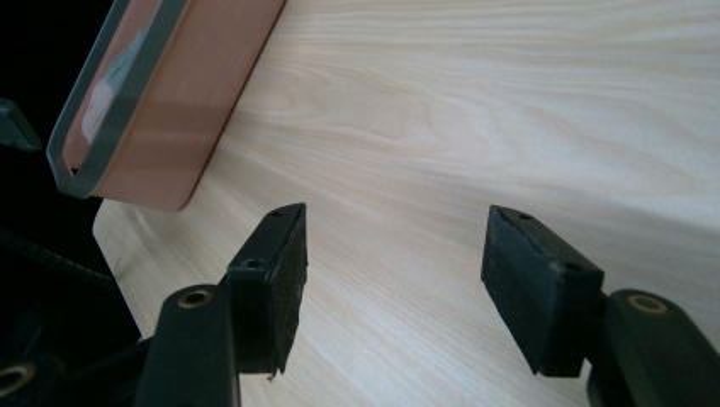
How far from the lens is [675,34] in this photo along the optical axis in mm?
136

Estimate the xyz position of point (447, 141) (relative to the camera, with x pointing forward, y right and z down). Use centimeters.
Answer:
(18.6, 4.4, -3.1)

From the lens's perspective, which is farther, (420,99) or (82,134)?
(82,134)

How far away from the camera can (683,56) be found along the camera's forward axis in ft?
0.43

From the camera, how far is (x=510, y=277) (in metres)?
0.09

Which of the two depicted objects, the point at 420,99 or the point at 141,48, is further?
the point at 141,48

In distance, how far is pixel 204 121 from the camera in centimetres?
32.7

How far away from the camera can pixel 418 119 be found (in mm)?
202

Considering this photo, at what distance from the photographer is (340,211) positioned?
218 millimetres

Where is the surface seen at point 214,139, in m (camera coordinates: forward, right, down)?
(0.339, -0.133, -0.059)

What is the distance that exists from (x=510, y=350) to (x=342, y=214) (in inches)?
4.48

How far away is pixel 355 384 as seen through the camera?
17.7 cm

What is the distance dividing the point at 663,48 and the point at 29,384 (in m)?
0.20

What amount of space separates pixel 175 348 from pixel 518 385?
12.5cm

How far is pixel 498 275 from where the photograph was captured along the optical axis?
95 mm

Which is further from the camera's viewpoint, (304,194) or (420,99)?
(304,194)

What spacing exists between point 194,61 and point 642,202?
1.035 ft

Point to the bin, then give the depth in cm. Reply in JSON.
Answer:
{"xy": [182, 109], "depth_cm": 30.9}
